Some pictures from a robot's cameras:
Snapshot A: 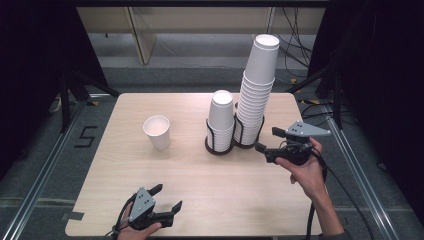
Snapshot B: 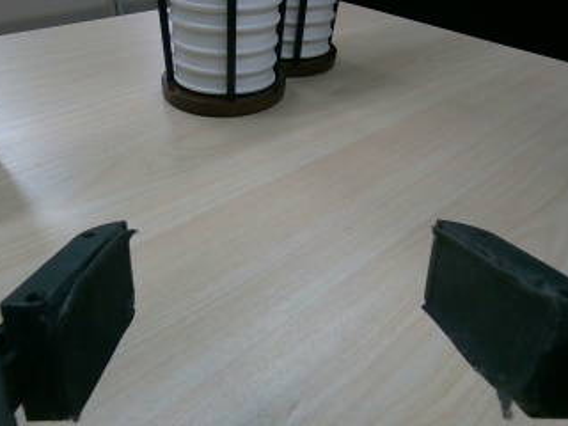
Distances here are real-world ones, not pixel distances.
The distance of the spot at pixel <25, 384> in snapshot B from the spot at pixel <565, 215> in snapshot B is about 27.7 cm.
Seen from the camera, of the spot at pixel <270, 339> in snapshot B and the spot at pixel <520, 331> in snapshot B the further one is the spot at pixel <270, 339> in snapshot B.
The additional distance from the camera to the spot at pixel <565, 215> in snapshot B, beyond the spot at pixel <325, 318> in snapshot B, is 7.0 cm.
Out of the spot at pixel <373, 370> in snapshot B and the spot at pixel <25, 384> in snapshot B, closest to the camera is the spot at pixel <25, 384> in snapshot B.
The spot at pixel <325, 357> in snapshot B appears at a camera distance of 15.7 cm.
